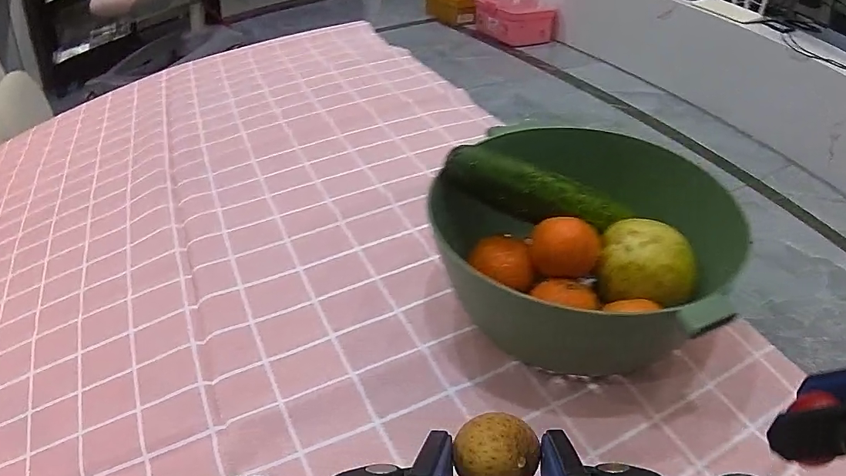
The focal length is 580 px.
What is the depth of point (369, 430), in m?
0.31
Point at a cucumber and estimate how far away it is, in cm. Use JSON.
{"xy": [531, 192], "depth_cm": 36.0}
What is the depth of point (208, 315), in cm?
36.6
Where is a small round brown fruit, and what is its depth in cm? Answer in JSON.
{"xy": [496, 454], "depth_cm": 13.7}
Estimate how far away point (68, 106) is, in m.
1.69
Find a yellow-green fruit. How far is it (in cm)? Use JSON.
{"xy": [646, 263], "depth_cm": 34.3}
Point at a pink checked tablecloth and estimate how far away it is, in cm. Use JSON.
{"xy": [192, 273], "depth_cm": 39.9}
